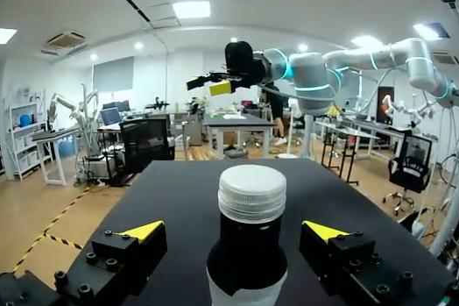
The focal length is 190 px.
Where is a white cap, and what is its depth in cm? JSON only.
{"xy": [251, 191], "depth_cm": 9.7}
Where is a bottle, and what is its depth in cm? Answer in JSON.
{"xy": [247, 280], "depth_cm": 10.0}
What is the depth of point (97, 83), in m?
3.627
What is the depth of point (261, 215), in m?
0.098
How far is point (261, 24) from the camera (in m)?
2.719
